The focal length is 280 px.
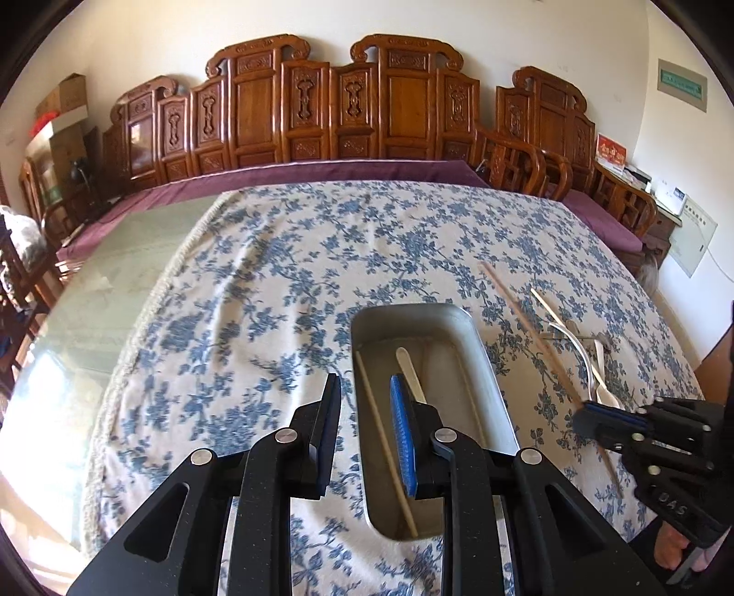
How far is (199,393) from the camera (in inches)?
10.00

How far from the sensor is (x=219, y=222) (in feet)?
1.626

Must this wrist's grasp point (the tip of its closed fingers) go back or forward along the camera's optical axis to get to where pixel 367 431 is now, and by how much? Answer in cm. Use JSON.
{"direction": "forward", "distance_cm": 10.7}

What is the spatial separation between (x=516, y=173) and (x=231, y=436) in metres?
1.068

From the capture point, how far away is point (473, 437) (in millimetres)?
233

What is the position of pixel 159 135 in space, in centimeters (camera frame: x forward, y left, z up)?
(94.9, 107.7, 92.3)

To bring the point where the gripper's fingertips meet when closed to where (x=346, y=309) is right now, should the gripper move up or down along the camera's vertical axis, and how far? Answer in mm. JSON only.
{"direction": "up", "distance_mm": 38}

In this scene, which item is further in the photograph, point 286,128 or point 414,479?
point 286,128

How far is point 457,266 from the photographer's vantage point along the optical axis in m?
0.408

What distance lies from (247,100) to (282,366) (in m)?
1.309

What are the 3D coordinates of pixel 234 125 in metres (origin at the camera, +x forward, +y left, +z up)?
(1.004, 0.618, 0.873)

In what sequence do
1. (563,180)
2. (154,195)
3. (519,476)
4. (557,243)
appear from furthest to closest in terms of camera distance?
1. (154,195)
2. (563,180)
3. (557,243)
4. (519,476)

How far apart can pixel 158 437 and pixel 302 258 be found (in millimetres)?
314

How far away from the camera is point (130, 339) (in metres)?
0.293

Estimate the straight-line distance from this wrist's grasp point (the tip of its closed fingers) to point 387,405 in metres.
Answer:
0.138

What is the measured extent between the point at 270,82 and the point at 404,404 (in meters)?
1.416

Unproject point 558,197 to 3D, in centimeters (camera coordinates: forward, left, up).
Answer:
(74.7, -65.9, 39.3)

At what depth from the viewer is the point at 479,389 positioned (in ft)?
0.826

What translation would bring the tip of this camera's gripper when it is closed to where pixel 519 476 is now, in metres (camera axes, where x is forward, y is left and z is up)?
(-0.068, -0.044, -0.012)

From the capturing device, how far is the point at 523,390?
0.267 meters

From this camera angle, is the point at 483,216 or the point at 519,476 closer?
the point at 519,476

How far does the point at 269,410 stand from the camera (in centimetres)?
25.0

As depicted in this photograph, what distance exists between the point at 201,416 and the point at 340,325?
18.6cm

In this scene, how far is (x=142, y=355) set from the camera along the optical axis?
27.8cm

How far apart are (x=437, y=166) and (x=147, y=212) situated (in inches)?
43.52

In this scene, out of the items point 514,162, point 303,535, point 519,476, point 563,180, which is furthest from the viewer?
point 514,162

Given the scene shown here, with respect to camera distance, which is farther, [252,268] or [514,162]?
[514,162]
